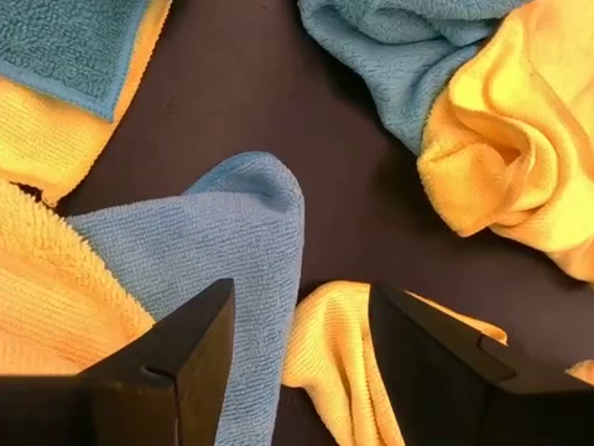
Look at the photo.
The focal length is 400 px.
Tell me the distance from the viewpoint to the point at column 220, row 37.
Roughly 7.7 in from the viewpoint.
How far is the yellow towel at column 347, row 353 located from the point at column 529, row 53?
Looks like 8.3 in.
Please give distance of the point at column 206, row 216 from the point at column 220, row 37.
3.8 in or so.
